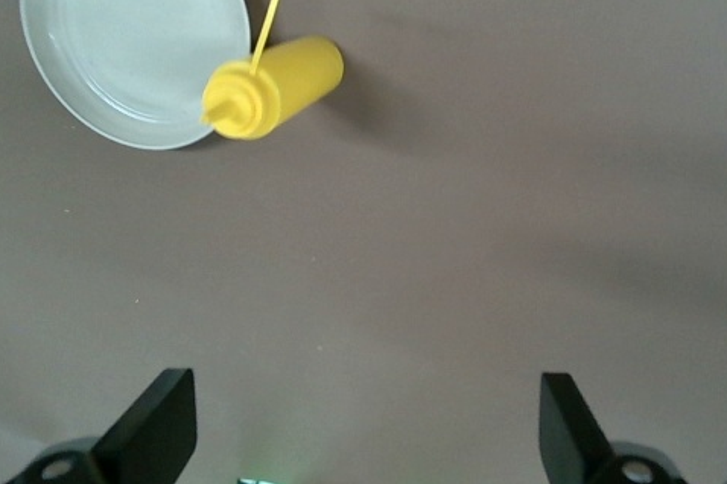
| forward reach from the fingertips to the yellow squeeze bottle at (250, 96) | 0.18 m |
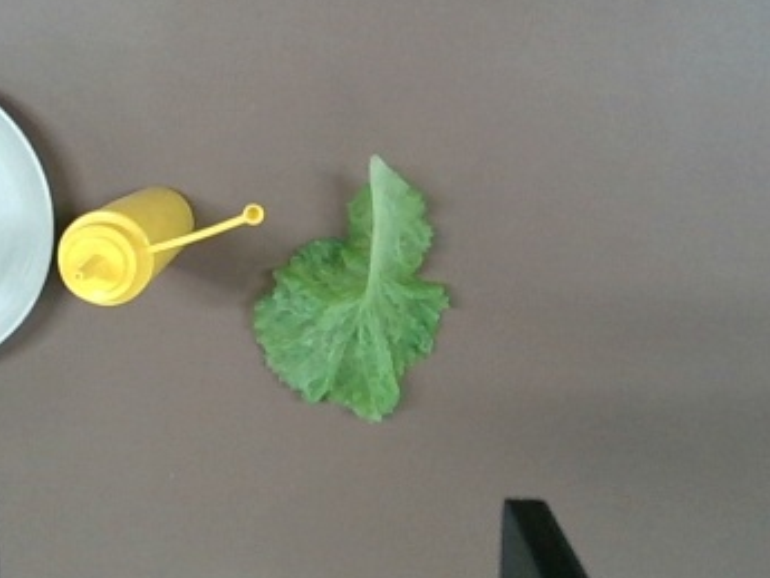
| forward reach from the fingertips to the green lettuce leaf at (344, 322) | 0.38 m |
